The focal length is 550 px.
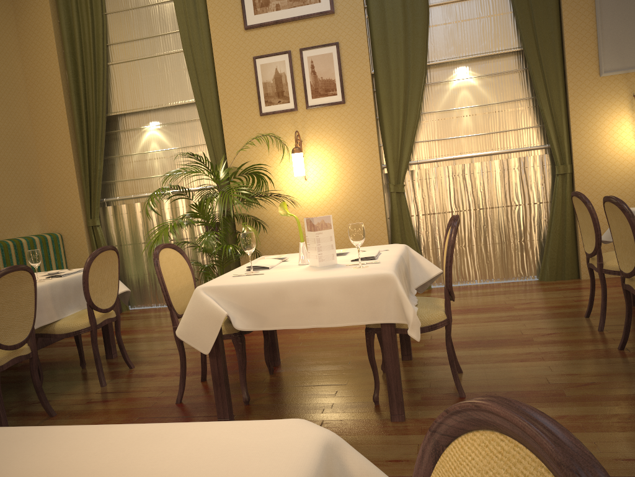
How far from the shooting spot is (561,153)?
5329 mm

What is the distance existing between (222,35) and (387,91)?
186 cm

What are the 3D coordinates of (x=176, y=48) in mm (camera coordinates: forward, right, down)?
(6116, -1569, -2107)

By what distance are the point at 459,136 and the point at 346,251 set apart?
269 centimetres

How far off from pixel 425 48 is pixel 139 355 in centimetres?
392

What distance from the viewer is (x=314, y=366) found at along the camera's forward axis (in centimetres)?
371

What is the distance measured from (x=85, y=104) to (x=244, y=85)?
1911mm

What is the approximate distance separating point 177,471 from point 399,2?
5.39 meters

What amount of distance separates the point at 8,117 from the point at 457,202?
4988 millimetres

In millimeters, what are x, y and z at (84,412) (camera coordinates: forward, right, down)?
(3340, -1418, 1056)

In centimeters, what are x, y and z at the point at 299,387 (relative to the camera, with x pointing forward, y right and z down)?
(335, -11, 90)

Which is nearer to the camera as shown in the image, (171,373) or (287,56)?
(171,373)

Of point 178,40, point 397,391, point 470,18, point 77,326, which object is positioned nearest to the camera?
point 397,391

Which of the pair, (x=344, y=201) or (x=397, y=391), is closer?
(x=397, y=391)

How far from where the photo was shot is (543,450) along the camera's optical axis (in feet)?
1.56

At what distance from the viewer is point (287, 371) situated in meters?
3.66

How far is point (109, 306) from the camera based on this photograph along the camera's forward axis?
3.95m

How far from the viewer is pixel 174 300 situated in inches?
130

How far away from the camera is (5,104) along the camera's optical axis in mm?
6077

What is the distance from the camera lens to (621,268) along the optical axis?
319cm

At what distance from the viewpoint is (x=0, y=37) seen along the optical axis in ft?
20.0

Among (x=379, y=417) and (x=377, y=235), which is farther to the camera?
(x=377, y=235)

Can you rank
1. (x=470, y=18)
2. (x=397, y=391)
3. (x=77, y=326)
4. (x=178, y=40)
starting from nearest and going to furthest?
(x=397, y=391), (x=77, y=326), (x=470, y=18), (x=178, y=40)
